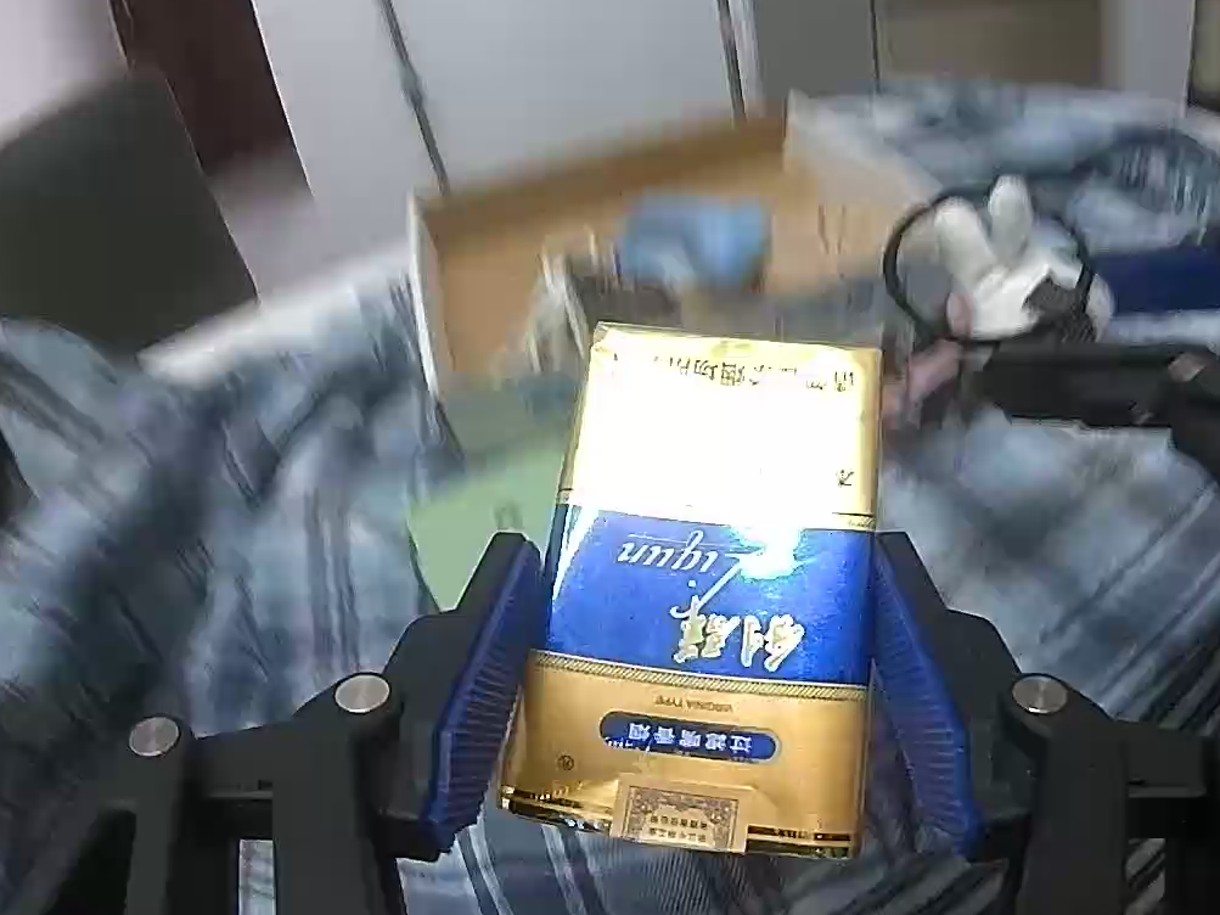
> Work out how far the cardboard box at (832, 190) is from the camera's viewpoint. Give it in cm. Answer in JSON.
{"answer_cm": 43.2}
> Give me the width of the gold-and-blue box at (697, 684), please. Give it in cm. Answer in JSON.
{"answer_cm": 5.0}
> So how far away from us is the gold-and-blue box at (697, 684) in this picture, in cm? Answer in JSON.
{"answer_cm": 10.5}
